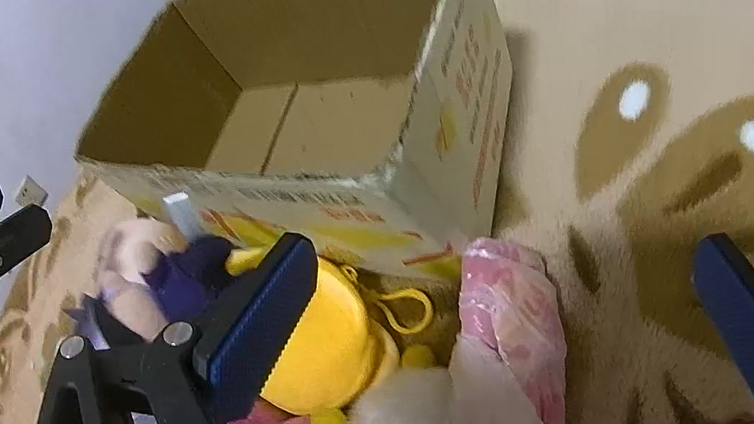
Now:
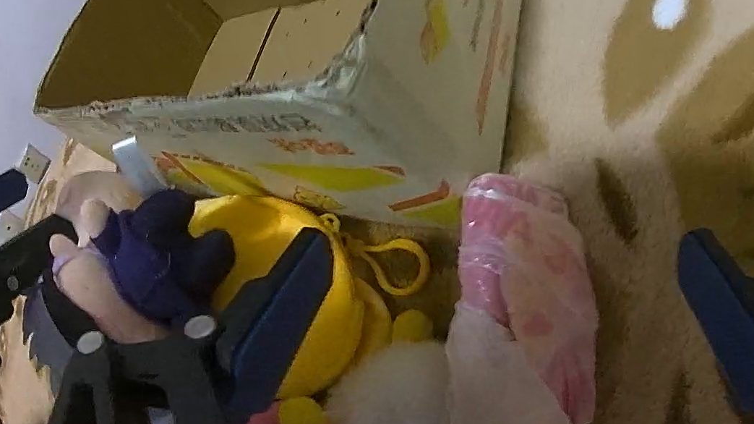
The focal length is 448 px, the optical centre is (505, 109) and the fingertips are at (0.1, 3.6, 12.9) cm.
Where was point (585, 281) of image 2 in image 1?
[557, 321]
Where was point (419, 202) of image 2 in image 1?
[426, 258]
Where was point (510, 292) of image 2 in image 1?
[499, 326]
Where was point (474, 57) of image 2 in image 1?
[472, 148]
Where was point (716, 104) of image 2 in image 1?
[669, 181]
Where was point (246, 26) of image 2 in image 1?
[265, 97]
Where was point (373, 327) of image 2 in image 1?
[384, 358]
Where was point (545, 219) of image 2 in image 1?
[526, 273]
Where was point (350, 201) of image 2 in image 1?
[368, 256]
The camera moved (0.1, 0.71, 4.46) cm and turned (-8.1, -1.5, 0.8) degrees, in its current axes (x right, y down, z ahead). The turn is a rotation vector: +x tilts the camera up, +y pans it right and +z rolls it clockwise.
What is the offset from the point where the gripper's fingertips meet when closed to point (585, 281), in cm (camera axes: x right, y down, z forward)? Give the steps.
Same point in image 1: (557, 321)
Lens distortion: too large to triangulate
Estimated depth ≈ 13.5 cm
Right of the camera ≈ 2.6 cm
Down from the camera ≈ 5.6 cm
Offset = (right, down, depth) - fingertips = (2.6, 5.6, 13.5) - (0.1, 3.6, 12.9) = (2.5, 2.0, 0.6) cm
Between the fingers? no
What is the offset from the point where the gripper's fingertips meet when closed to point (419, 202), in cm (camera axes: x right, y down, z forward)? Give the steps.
Same point in image 1: (426, 258)
Lens distortion: too large to triangulate
Estimated depth ≈ 14.0 cm
Right of the camera = (x - centre x) · depth / focal length = (419 - 505) · 14.0 / 448 = -2.7 cm
Down from the camera = (y - centre y) · depth / focal length = (202 - 109) · 14.0 / 448 = 2.9 cm
Offset = (right, down, depth) - fingertips = (-2.7, 2.9, 14.0) - (0.1, 3.6, 12.9) = (-2.8, -0.7, 1.1) cm
Between the fingers? maybe
